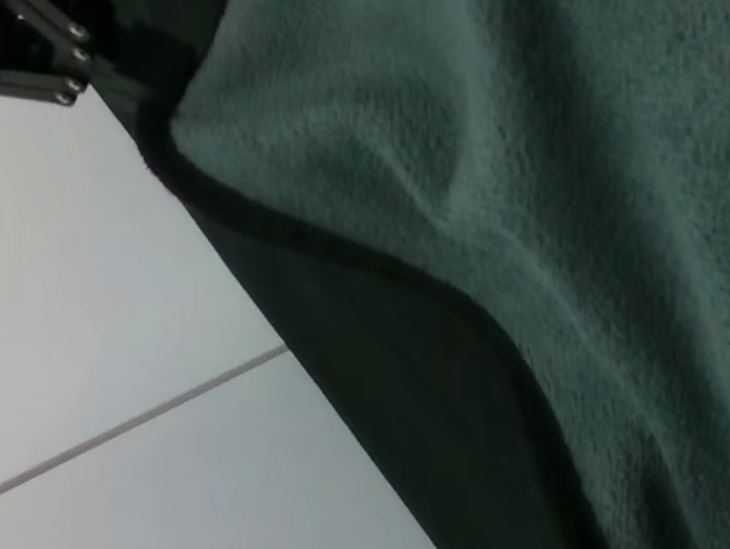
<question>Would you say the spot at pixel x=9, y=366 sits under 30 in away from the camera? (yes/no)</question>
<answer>yes</answer>
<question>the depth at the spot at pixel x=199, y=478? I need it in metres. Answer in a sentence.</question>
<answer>The range from the camera to the spot at pixel x=199, y=478 is 0.480 m.</answer>
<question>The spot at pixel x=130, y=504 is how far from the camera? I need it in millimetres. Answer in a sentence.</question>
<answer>The camera sees the spot at pixel x=130, y=504 at a depth of 476 mm.</answer>
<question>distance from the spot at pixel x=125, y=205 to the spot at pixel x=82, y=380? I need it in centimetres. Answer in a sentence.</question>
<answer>In the real scene, the spot at pixel x=125, y=205 and the spot at pixel x=82, y=380 are separated by 11.9 cm, point to point.</answer>
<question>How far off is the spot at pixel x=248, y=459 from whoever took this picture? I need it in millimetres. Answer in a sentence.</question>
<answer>The spot at pixel x=248, y=459 sits 483 mm from the camera.</answer>
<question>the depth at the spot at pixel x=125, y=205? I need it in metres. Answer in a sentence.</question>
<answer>Looking through the camera, the spot at pixel x=125, y=205 is about 0.602 m away.</answer>
